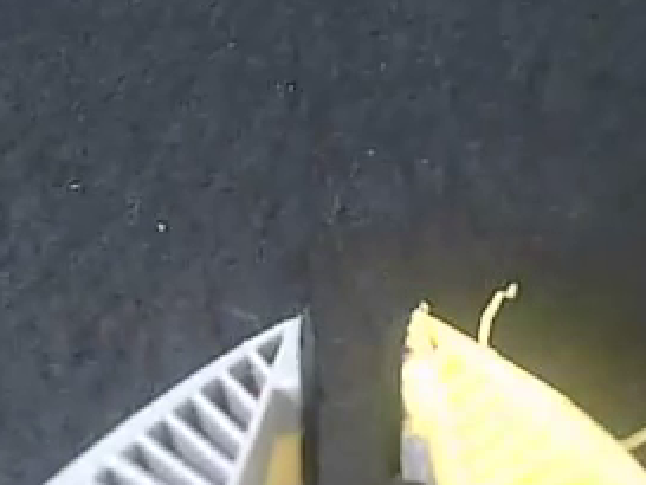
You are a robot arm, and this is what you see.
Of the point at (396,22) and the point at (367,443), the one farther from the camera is the point at (396,22).
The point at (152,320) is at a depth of 182 mm.
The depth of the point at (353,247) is 181 mm.
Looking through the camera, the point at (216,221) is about 187 mm away.
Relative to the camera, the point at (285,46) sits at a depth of 198 mm.
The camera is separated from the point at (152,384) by 178 mm.
